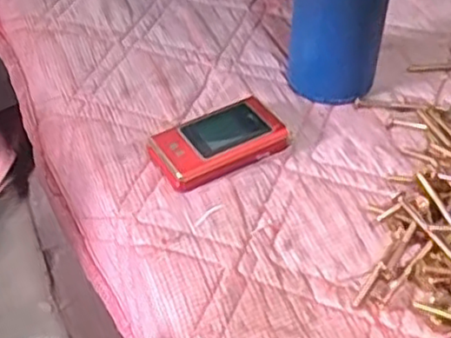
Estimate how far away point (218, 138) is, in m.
0.533
